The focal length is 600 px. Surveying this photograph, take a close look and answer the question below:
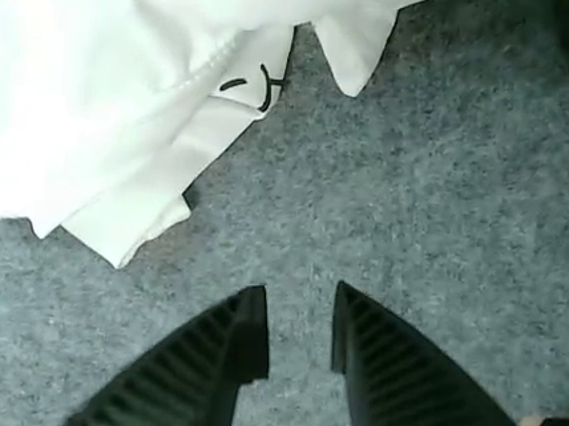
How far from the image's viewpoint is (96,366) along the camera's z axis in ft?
0.901

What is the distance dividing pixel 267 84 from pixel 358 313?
0.368 feet

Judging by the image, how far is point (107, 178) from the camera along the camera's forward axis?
21.8cm

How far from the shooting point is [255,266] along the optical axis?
0.248 m

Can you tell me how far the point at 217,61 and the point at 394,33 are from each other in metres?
0.068

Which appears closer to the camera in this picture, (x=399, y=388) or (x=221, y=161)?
(x=399, y=388)

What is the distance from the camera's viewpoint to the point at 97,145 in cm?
20.9

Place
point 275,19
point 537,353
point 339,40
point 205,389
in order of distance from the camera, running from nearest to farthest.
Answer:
point 205,389, point 275,19, point 339,40, point 537,353

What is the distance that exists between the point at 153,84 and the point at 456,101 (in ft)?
0.355

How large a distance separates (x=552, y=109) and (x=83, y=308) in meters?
0.209

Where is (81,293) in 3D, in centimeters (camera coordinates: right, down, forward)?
(-8.9, 3.5, 26.6)

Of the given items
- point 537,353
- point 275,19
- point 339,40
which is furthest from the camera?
point 537,353

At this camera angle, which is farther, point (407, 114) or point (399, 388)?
point (407, 114)

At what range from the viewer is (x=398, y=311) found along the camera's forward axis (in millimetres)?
243

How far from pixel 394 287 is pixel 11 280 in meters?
0.168

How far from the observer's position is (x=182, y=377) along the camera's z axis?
0.336ft

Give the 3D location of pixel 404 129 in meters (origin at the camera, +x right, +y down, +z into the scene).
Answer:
(0.045, -0.032, 0.224)

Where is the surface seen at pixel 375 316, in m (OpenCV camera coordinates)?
(0.019, 0.021, 0.123)

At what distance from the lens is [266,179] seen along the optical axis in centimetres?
23.8

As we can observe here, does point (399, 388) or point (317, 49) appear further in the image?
point (317, 49)

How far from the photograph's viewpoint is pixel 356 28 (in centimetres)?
20.7

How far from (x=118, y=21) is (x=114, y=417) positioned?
12.8cm

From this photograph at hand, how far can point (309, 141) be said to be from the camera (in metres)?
0.231
